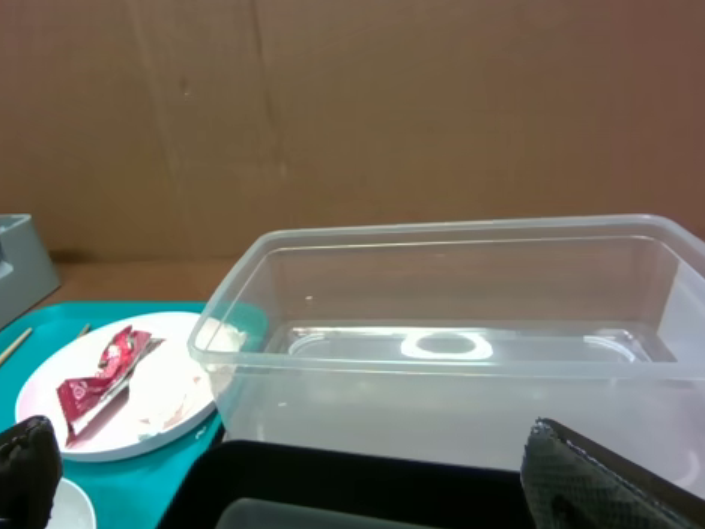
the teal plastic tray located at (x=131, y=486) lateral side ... Left.
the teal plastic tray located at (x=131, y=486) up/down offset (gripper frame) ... 20.0 centimetres down.
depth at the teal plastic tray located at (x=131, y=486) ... 32.7 centimetres.
